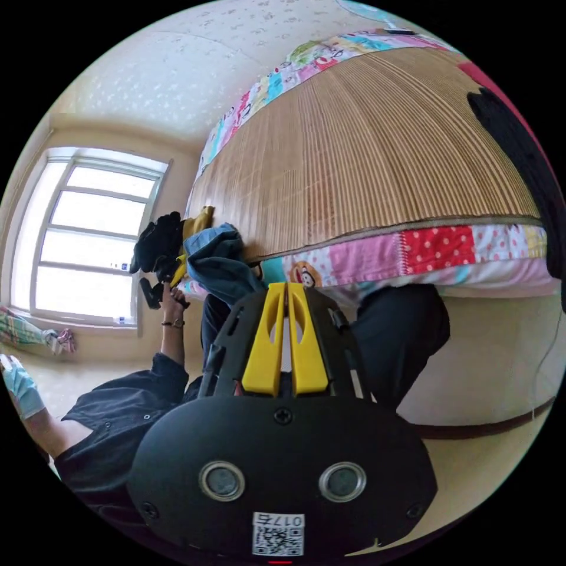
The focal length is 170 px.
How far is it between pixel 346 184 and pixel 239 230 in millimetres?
347

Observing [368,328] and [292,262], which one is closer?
[368,328]

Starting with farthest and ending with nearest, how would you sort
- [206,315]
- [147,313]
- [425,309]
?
[147,313] → [206,315] → [425,309]

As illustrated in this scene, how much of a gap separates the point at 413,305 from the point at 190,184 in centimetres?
220.0

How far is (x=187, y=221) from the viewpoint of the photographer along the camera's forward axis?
2.591ft

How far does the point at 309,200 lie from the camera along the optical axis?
314mm

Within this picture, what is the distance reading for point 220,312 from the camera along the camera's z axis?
1.960ft

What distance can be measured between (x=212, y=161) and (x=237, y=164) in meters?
0.520

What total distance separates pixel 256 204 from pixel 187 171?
72.28 inches

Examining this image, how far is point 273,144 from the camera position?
42.9 cm

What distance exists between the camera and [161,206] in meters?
1.364

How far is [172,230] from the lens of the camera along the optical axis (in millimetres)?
762

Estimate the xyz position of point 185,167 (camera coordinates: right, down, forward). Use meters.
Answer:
(-1.126, -1.435, 1.441)

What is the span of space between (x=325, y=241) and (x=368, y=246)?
76mm

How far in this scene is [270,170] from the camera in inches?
16.43

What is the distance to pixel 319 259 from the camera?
11.39 inches

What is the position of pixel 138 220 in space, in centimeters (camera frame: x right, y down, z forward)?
(-156.9, -75.7, 132.0)

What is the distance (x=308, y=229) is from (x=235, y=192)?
416mm

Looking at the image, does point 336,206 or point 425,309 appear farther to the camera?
point 336,206

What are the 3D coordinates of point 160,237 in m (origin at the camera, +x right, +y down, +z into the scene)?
(-0.628, -0.266, 0.701)

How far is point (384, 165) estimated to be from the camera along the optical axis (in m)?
0.198

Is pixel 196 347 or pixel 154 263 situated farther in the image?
pixel 196 347

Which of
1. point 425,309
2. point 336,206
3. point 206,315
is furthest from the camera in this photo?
point 206,315
